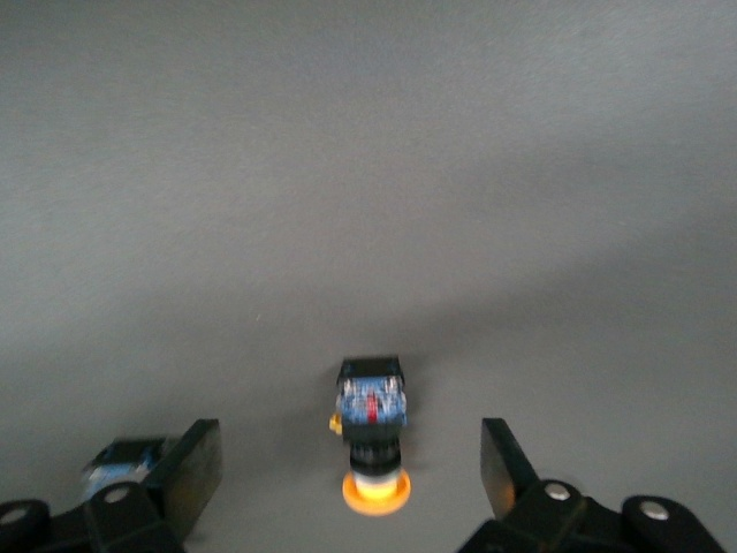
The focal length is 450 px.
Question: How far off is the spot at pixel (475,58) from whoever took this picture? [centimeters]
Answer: The spot at pixel (475,58) sits about 21 cm away.

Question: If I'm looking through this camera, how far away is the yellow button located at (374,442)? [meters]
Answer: Close to 0.24 m.

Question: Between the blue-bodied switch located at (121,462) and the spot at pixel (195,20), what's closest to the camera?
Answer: Closer: the spot at pixel (195,20)

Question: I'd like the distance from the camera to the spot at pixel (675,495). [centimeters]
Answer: The spot at pixel (675,495) sits about 28 cm away.

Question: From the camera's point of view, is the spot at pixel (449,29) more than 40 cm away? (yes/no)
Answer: No.

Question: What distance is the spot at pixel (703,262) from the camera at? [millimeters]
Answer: 240 mm from the camera.

